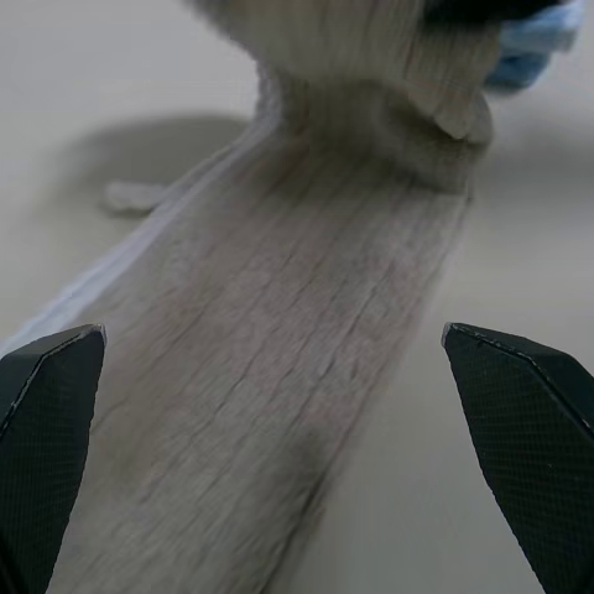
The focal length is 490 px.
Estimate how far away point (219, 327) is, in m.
0.15
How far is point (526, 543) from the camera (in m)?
0.07
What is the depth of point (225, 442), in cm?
12.9
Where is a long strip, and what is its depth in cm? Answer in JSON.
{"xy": [267, 373], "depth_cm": 14.4}
